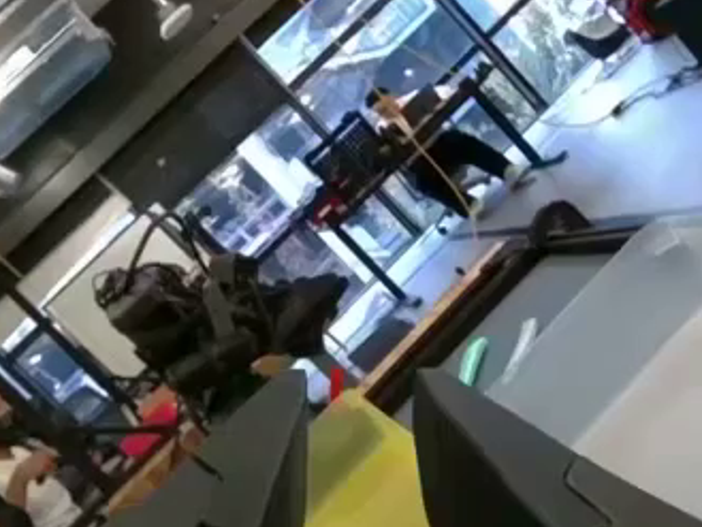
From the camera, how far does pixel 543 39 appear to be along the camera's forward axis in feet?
15.905

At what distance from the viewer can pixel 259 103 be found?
454.7 cm

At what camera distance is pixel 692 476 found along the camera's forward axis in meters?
0.359

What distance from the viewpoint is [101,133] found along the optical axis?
14.107 ft

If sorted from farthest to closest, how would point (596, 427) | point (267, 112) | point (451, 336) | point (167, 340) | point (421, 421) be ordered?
point (267, 112), point (451, 336), point (167, 340), point (596, 427), point (421, 421)

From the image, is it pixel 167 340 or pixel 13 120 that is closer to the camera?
pixel 167 340

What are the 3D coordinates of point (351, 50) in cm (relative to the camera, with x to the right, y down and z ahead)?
(-0.8, -138.9, 462.8)

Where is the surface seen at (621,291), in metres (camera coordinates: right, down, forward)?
(0.185, 0.020, 0.487)

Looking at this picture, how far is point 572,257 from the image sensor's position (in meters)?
0.719

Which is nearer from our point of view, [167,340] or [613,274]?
[613,274]

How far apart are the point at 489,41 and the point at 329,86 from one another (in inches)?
44.01

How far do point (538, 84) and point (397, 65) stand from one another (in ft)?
3.254

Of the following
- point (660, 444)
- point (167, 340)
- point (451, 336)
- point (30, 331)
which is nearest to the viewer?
point (660, 444)

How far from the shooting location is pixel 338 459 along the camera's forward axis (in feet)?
2.352

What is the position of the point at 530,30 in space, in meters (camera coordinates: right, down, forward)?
(1.197, -1.560, 4.827)

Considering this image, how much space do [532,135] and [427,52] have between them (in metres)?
0.920

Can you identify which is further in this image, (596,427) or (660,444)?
(596,427)

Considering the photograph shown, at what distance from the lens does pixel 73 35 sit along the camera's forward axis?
3.821 metres

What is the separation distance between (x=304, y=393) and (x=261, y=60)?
4689 millimetres

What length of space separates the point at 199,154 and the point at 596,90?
9.023ft

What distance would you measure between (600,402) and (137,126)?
4262 mm

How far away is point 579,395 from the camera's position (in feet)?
1.556

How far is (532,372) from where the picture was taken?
47.2 cm
